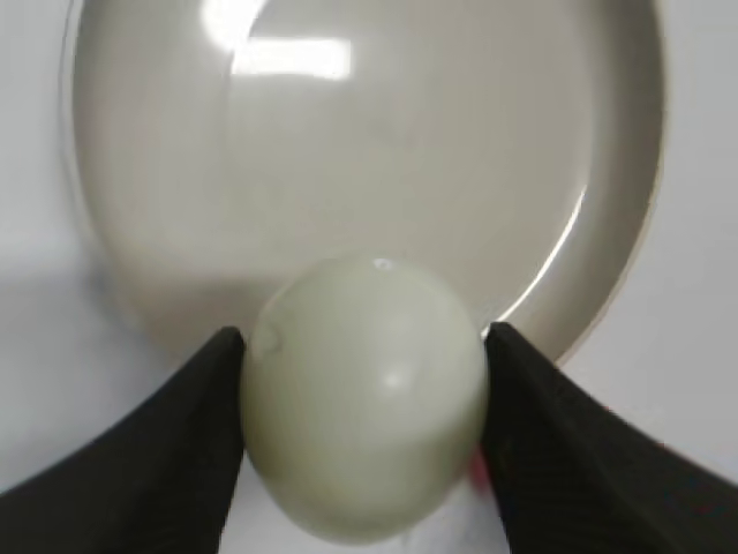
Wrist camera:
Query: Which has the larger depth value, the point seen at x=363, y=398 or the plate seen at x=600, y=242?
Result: the plate
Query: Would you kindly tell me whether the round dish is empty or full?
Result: It looks empty.
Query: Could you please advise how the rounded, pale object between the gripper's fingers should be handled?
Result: Please hold it with a gentle, steady grip, as its smooth, rounded surface could slip.
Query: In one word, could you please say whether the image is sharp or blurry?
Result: Blurry
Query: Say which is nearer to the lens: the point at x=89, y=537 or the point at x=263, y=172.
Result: the point at x=89, y=537
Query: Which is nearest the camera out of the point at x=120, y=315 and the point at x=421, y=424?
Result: the point at x=421, y=424
